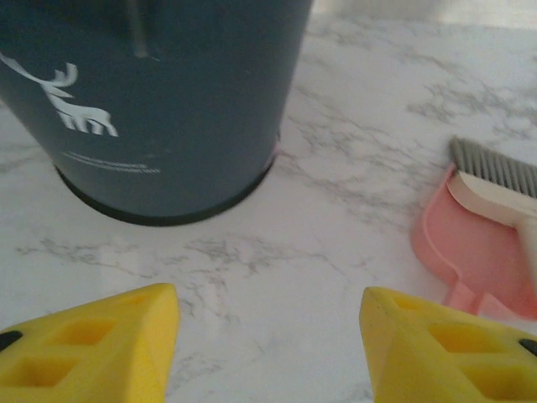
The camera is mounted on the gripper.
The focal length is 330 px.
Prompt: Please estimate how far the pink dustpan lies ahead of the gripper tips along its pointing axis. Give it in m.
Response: Roughly 0.20 m

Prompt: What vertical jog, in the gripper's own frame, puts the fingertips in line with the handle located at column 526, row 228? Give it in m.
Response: Down 0.12 m

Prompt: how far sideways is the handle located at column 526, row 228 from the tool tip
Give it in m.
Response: Right 0.26 m

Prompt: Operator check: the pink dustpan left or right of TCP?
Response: Right

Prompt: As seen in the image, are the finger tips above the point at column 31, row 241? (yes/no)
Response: No

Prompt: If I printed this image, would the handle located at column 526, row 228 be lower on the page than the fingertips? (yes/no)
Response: No

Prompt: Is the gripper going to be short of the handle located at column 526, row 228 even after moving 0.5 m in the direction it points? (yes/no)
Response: No

